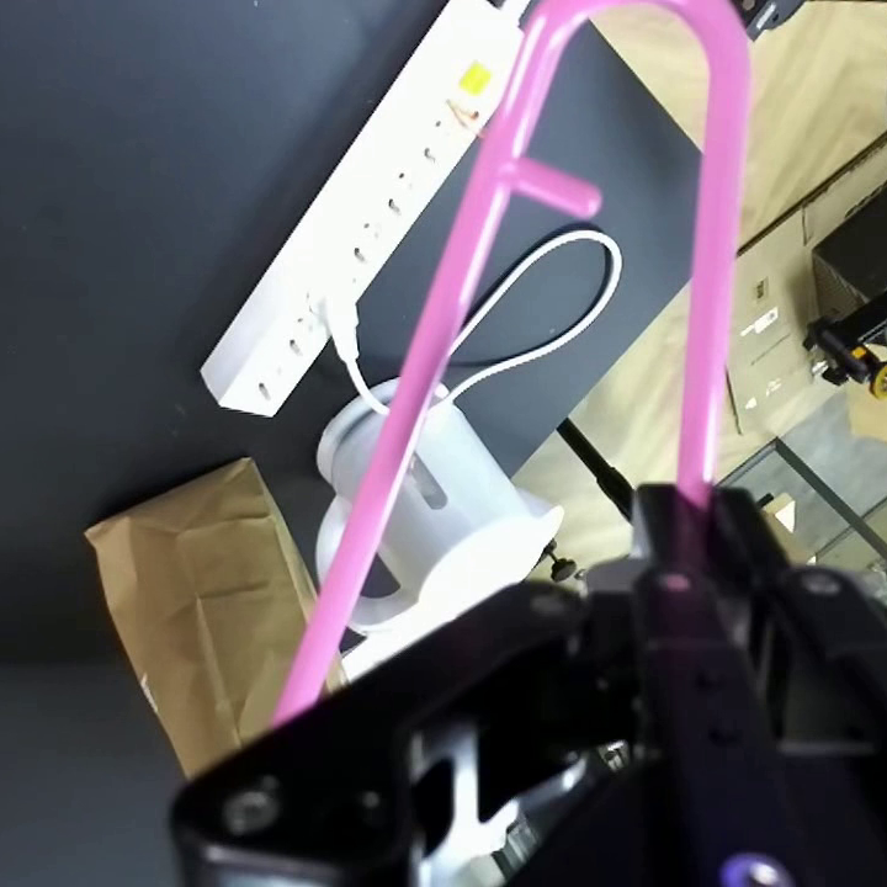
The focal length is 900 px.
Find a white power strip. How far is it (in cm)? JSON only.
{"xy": [445, 94], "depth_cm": 58.0}
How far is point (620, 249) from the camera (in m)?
0.842
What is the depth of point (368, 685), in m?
0.103
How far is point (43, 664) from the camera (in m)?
0.797
